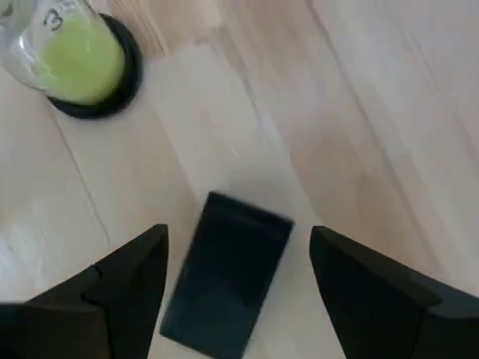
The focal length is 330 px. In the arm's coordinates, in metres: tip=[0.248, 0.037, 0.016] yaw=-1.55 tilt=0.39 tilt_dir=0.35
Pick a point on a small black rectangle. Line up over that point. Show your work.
Small black rectangle: pixel (229, 272)
Going straight down, the gripper lands at: (243, 230)
Error right in the picture ~ -0.005 m
Error up in the picture ~ -0.017 m
Picture right, in the arm's axes = (cos(yaw), sin(yaw)) = (cos(-1.55), sin(-1.55)) = (0.021, -1.000)
Picture up, in the arm's axes = (-sin(yaw), cos(yaw)) = (1.000, 0.021)
Move = error right * picture right + error up * picture up = -0.005 * (0.021, -1.000) + (-0.017) * (1.000, 0.021) = (-0.017, 0.005) m
New position = tip + move = (0.248, 0.037) + (-0.017, 0.005) = (0.231, 0.042) m
Distance to move = sqrt((-0.017)**2 + 0.005**2) = 0.018 m
Lined up before the move (within 0.02 m)? 0.018 < 0.02, so yes
